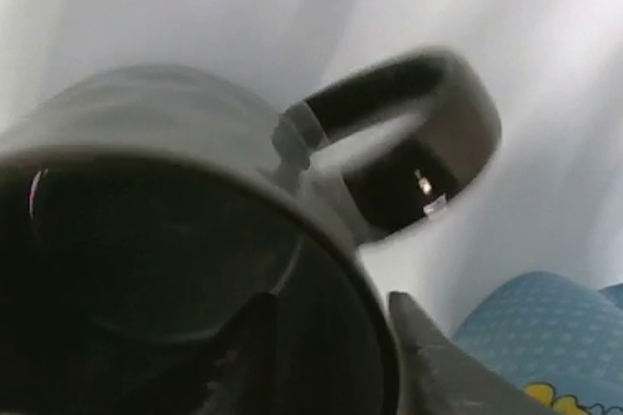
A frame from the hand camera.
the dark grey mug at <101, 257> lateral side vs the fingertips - left
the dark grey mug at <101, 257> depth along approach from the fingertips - 0.9 in
